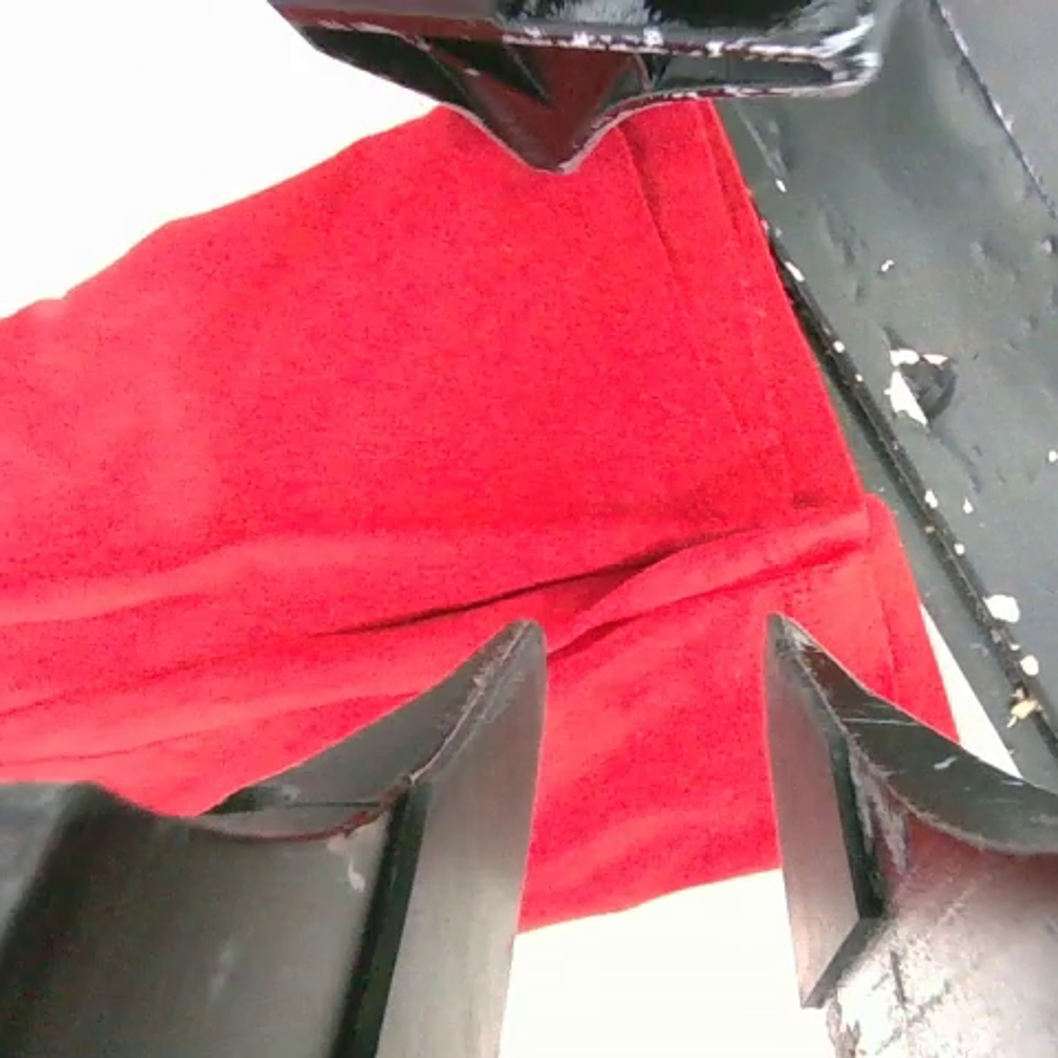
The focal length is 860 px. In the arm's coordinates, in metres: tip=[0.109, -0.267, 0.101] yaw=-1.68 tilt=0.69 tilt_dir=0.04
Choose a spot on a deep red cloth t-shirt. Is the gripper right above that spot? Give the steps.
Deep red cloth t-shirt: at (373, 488)
Where the gripper would land: (694, 546)
Offset right in the picture ≈ -0.091 m
Offset up in the picture ≈ 0.013 m
Picture right, in the arm's axes = (cos(yaw), sin(yaw)) = (cos(-1.68), sin(-1.68)) = (-0.109, -0.994)
Picture up, in the arm's axes = (-sin(yaw), cos(yaw)) = (0.994, -0.109)
Move = offset right × picture right + offset up × picture up = -0.091 × (-0.109, -0.994) + 0.013 × (0.994, -0.109) = (0.023, 0.089) m
Target = tip + move = (0.109, -0.267) + (0.023, 0.089) = (0.132, -0.178) m
Distance to move = √(0.023² + 0.089²) = 0.092 m
Lined up (within 0.02 m)? 0.092 ≥ 0.02, so no
